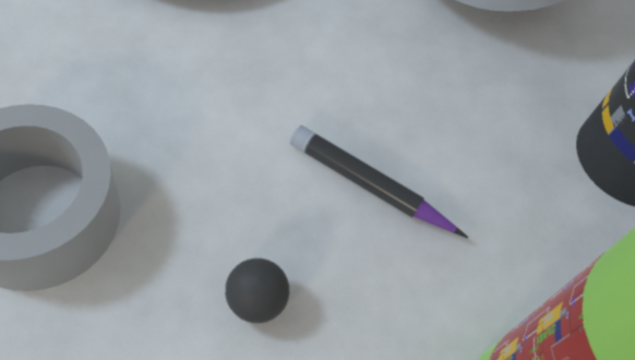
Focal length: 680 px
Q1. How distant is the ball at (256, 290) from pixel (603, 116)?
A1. 0.274 metres

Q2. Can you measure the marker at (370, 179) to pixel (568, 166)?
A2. 0.155 metres

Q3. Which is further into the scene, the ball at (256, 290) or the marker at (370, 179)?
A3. the marker

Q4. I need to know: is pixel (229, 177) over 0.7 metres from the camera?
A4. no

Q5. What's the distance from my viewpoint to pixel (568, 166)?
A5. 0.512 metres

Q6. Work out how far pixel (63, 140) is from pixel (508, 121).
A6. 0.325 metres

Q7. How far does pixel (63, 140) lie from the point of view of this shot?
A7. 0.420 metres

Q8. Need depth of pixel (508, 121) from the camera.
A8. 0.527 metres

